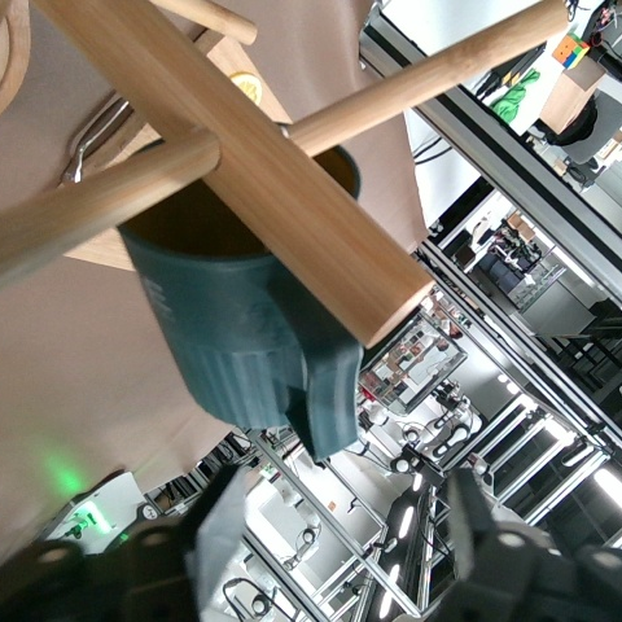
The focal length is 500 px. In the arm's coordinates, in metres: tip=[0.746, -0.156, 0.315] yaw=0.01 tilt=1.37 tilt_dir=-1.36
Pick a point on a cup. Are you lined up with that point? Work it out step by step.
Cup: pixel (220, 325)
Going straight down, the gripper lands at: (239, 390)
Error right in the image ≈ 0.013 m, ignoring height (the point only appears left of the landing spot because of the viewpoint)
Error up in the image ≈ 0.024 m
Image right, in the arm's axes = (cos(yaw), sin(yaw)) = (cos(0.01), sin(0.01)) = (1.000, 0.010)
Image up, in the arm's axes = (-sin(yaw), cos(yaw)) = (-0.010, 1.000)
Move = error right * image right + error up * image up = 0.013 * (1.000, 0.010) + 0.024 * (-0.010, 1.000) = (0.013, 0.024) m
Goal = tip + move = (0.746, -0.156) + (0.013, 0.024) = (0.759, -0.132) m
Distance to move = sqrt(0.013^2 + 0.024^2) = 0.027 m
Lined up (within 0.02 m)? 0.027 >= 0.02, so no
